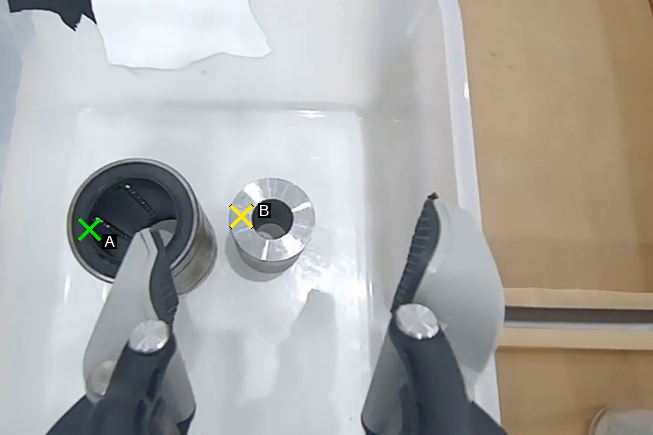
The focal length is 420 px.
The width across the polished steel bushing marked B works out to 1.5 in.
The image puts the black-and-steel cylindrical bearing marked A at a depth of 6.4 in.
